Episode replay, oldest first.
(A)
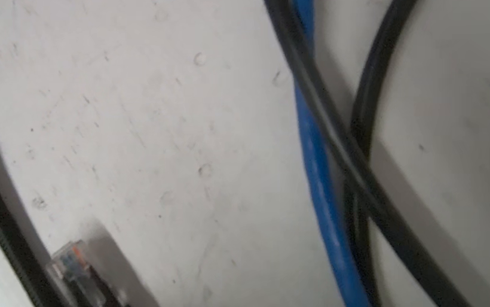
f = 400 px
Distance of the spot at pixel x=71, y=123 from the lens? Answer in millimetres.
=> 114
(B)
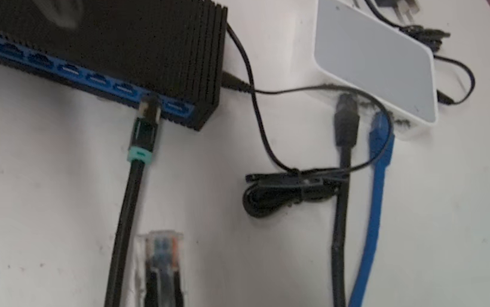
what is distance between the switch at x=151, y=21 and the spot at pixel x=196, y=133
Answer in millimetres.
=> 63
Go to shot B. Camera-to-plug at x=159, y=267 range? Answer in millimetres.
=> 89
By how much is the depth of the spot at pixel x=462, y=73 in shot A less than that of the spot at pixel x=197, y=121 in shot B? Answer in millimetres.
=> 86
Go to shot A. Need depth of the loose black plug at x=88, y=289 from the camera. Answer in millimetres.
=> 101
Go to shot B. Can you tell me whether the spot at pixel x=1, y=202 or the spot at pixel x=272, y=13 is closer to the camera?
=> spot at pixel x=1, y=202
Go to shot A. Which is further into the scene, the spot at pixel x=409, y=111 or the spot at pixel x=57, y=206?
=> spot at pixel x=409, y=111
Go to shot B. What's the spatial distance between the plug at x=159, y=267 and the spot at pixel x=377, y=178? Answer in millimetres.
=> 218
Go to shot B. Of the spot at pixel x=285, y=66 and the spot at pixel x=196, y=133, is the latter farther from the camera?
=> no
